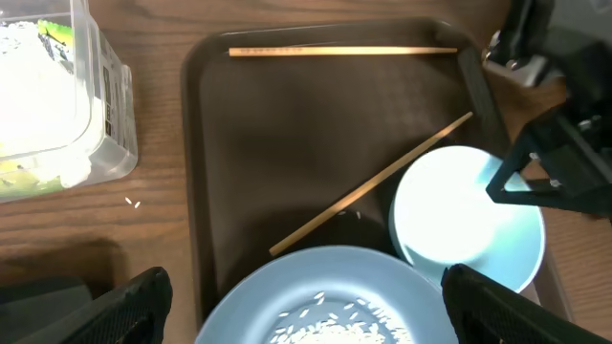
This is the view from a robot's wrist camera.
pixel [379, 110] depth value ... 12.1 inches
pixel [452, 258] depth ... 10.6 inches
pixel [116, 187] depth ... 10.4 inches
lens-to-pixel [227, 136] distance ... 11.3 inches
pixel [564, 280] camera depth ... 11.0 inches
